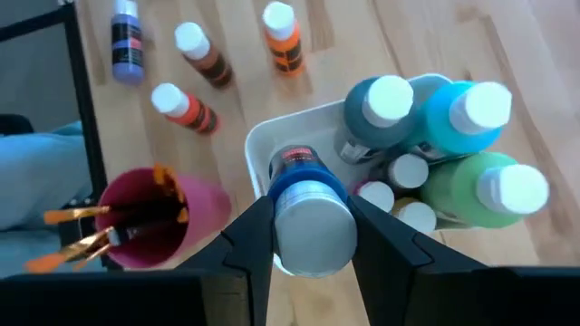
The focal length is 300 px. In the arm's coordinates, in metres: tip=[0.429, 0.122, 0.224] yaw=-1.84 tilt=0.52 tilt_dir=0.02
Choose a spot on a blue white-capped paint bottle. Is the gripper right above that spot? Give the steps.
Blue white-capped paint bottle: at (295, 167)
Where the gripper would land: (317, 210)
Gap right in the image ≈ -0.009 m
Gap up in the image ≈ 0.016 m
Image right, in the arm's axes = (cos(yaw), sin(yaw)) = (cos(-1.84), sin(-1.84)) = (-0.266, -0.964)
Image up, in the arm's axes = (-sin(yaw), cos(yaw)) = (0.964, -0.266)
Move = gap right * image right + gap up * image up = -0.009 * (-0.266, -0.964) + 0.016 * (0.964, -0.266) = (0.018, 0.004) m
Target = tip + move = (0.429, 0.122) + (0.018, 0.004) = (0.447, 0.126) m
Distance to move = sqrt(0.018^2 + 0.004^2) = 0.018 m
Lined up (within 0.02 m)? 0.018 < 0.02, so yes
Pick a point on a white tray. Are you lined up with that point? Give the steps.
White tray: at (272, 136)
Where the gripper would land: (317, 210)
Gap right in the image ≈ -0.059 m
Gap up in the image ≈ 0.070 m
Image right, in the arm's axes = (cos(yaw), sin(yaw)) = (cos(-1.84), sin(-1.84)) = (-0.266, -0.964)
Image up, in the arm's axes = (-sin(yaw), cos(yaw)) = (0.964, -0.266)
Move = gap right * image right + gap up * image up = -0.059 * (-0.266, -0.964) + 0.070 * (0.964, -0.266) = (0.083, 0.038) m
Target = tip + move = (0.429, 0.122) + (0.083, 0.038) = (0.512, 0.160) m
Distance to move = sqrt(0.083^2 + 0.038^2) = 0.091 m
Lined up (within 0.02 m)? 0.091 >= 0.02, so no
